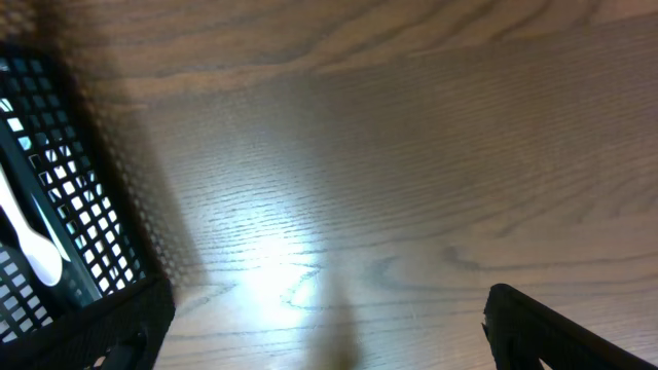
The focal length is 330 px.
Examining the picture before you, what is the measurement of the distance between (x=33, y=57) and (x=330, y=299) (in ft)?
1.04

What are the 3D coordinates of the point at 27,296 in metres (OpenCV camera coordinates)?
(-0.267, 0.101, 0.296)

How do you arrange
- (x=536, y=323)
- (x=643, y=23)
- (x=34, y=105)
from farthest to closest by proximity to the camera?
(x=643, y=23)
(x=34, y=105)
(x=536, y=323)

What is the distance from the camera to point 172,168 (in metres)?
0.29

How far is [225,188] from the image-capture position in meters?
0.30

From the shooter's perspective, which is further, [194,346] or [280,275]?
[194,346]

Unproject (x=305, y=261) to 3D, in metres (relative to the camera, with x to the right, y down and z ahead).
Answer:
(-0.020, 0.076, 0.325)

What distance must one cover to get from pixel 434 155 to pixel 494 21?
115 millimetres

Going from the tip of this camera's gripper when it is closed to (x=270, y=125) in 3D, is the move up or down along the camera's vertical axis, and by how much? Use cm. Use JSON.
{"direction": "up", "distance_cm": 8.3}

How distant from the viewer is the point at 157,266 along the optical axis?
0.32 m

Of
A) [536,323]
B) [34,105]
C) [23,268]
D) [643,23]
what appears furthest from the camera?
[23,268]

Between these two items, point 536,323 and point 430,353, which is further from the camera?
point 430,353

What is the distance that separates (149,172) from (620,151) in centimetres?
42.0

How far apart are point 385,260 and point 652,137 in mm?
262

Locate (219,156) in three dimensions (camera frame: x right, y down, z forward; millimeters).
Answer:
(-92, -23, 289)

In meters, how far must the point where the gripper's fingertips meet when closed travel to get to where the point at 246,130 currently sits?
0.21

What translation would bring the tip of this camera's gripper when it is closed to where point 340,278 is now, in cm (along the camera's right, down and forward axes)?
(1.5, 5.9, 23.8)

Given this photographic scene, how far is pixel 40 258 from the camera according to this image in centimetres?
29.8

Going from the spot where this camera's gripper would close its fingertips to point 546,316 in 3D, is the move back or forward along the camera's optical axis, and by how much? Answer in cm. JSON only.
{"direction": "back", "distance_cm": 2.3}

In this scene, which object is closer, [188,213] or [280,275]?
[188,213]

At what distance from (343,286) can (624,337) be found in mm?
321

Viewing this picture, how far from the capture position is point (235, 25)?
256 millimetres

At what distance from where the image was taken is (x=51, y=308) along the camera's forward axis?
310 millimetres

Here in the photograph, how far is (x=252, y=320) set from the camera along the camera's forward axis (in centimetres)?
34.6

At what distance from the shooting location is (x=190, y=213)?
305mm

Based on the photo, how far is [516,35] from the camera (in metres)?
0.26

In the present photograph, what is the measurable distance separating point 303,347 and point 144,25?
0.34 meters
